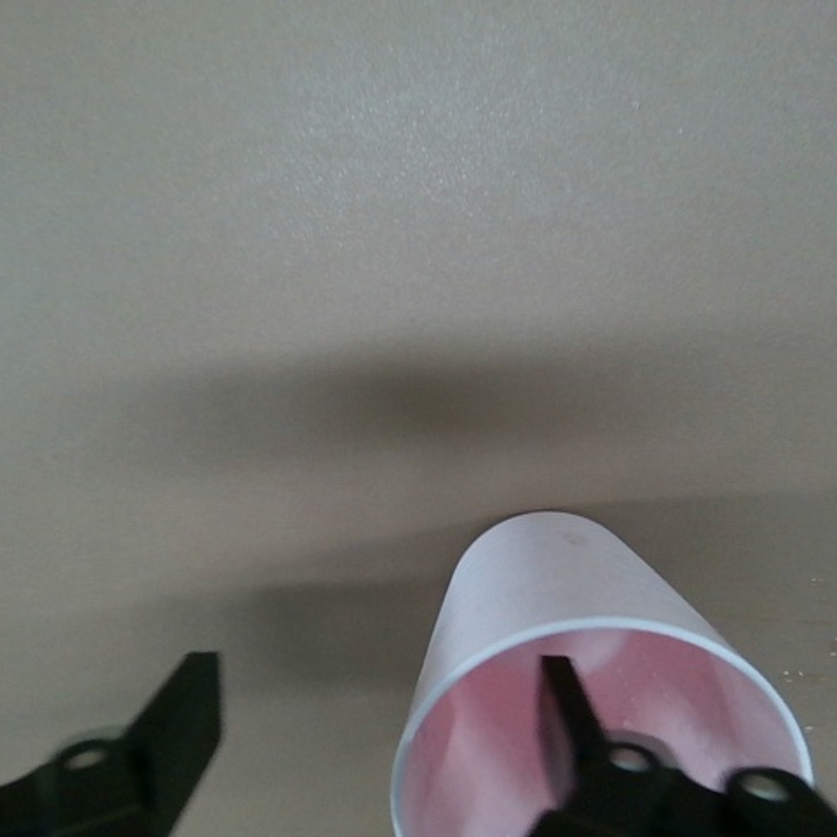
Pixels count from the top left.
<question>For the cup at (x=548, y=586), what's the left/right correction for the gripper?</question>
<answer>Just about 3.6 cm right.</answer>
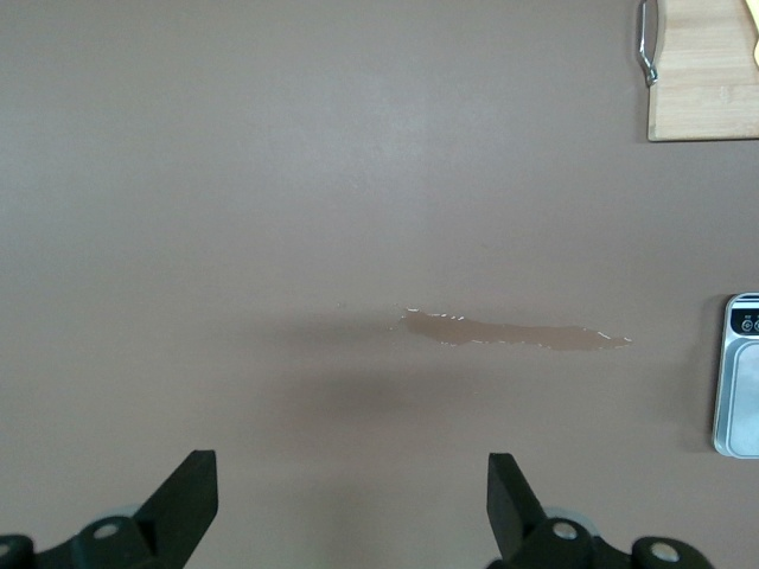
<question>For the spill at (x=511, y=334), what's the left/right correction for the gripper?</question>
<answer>Just about 16.6 cm right.</answer>
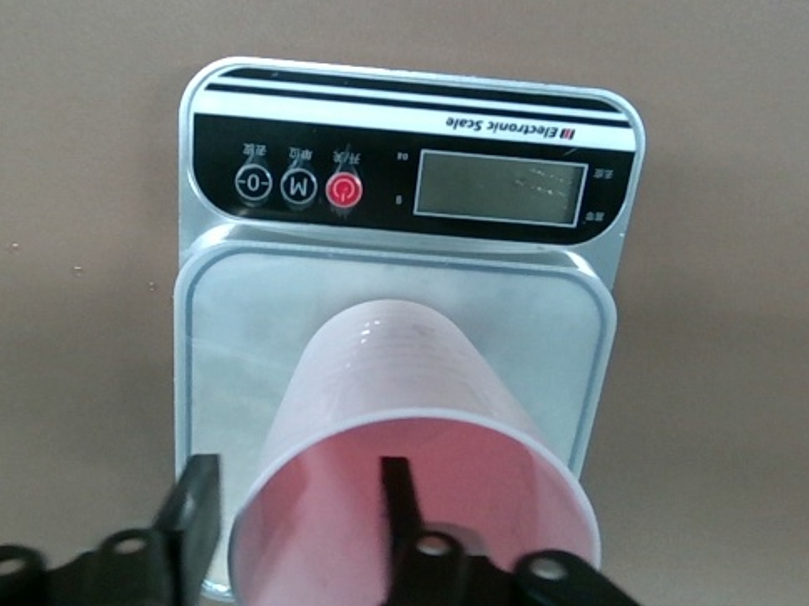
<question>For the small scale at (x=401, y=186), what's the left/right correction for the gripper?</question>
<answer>Just about 3.0 cm right.</answer>
